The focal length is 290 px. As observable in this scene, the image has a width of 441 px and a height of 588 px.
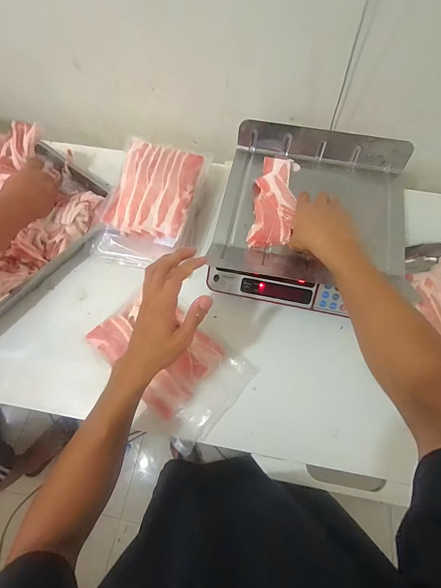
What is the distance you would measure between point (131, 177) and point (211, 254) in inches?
9.42

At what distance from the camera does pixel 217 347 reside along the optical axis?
547 millimetres

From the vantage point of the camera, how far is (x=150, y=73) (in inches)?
27.76

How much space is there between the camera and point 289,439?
1.686ft

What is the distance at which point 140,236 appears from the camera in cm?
59.7

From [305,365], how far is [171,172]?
18.92 inches

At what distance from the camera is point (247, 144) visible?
2.044ft

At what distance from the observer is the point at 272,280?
556 mm

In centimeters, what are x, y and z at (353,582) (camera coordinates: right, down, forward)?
(14.8, 32.1, 31.2)

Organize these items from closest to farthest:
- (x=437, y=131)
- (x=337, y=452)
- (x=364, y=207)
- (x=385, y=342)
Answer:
(x=385, y=342) < (x=337, y=452) < (x=364, y=207) < (x=437, y=131)

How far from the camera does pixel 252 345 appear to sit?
0.565 m

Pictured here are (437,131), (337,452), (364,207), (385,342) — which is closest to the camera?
(385,342)

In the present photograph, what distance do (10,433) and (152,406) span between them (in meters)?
1.349

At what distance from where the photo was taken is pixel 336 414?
518 mm

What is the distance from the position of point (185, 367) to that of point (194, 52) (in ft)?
2.374

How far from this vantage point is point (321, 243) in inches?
16.19

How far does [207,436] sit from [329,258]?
36.1 centimetres

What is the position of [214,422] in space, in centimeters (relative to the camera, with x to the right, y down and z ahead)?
(-1.1, 23.0, 50.8)

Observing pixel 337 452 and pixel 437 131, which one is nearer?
pixel 337 452

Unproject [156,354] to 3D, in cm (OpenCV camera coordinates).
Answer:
(-8.1, 7.6, 36.0)

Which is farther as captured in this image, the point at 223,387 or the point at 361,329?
the point at 223,387

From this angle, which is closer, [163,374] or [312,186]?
[163,374]

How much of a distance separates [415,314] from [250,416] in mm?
330
